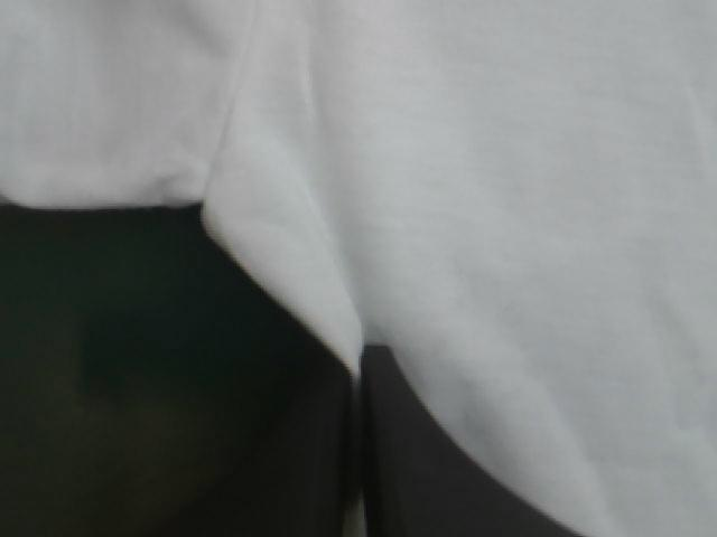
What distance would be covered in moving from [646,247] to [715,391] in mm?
37

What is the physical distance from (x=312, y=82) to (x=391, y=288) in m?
0.05

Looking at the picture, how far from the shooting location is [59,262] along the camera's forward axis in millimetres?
116

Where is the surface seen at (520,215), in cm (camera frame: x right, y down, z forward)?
(3.7, -0.6, 12.3)

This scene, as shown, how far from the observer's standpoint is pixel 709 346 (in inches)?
4.99

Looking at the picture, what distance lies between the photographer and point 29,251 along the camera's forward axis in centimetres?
11.5

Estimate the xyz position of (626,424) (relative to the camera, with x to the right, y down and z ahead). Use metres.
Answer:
(0.062, 0.042, 0.128)

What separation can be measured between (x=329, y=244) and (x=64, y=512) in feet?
0.27

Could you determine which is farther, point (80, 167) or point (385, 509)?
point (80, 167)

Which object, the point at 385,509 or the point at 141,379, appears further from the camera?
the point at 141,379

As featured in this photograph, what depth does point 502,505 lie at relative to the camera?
0.210ft

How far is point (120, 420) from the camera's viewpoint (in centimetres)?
12.0

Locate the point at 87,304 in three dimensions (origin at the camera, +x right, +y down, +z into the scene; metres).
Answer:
(-0.056, 0.013, 0.117)

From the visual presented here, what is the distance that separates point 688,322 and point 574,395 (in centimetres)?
3.0

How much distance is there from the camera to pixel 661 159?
12.5 cm

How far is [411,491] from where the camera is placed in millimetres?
67

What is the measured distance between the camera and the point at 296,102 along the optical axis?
0.12 metres

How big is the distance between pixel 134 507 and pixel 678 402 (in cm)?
12.4

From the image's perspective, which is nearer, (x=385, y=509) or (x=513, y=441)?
(x=385, y=509)

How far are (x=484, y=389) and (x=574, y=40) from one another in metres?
0.08

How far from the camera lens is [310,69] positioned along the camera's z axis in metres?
0.12
